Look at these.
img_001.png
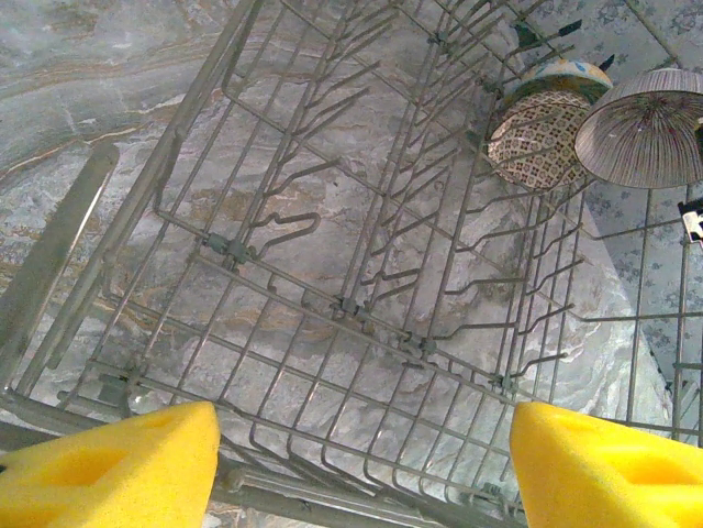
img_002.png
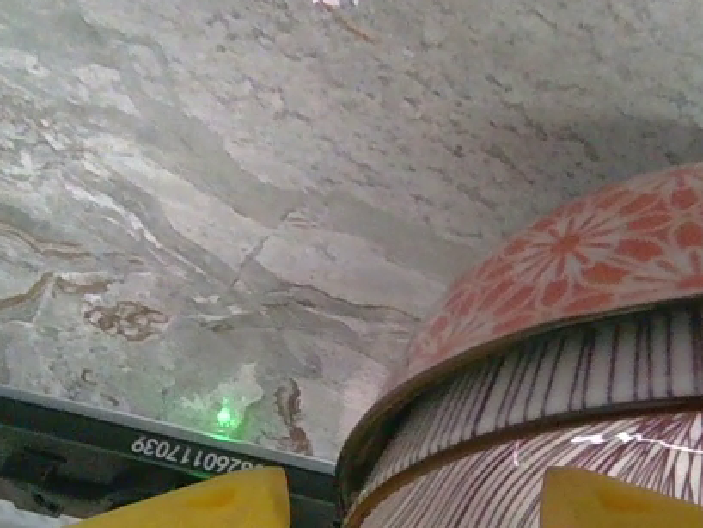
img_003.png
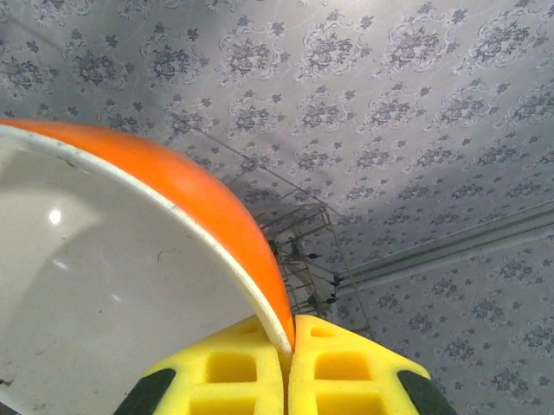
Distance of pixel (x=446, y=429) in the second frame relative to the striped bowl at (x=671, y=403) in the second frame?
approximately 2.5 centimeters
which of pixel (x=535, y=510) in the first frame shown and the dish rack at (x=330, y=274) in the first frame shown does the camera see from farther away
the dish rack at (x=330, y=274) in the first frame shown
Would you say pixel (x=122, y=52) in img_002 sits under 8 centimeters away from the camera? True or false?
false
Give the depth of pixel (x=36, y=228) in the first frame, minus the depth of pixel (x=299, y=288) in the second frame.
13.1 centimeters
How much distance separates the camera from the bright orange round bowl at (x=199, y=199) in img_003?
approximately 7.2 centimeters
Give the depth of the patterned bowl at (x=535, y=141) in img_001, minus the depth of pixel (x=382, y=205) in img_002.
32.3 centimeters
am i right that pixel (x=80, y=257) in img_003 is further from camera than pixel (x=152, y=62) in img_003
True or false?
false
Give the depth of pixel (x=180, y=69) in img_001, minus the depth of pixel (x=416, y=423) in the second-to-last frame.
27.3 centimeters
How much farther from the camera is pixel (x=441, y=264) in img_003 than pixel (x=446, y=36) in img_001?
20.1 centimeters
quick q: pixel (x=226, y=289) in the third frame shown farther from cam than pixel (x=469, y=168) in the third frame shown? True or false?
false
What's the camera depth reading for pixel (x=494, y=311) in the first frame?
approximately 47.9 centimeters
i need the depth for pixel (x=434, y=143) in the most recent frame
approximately 46.5 centimeters
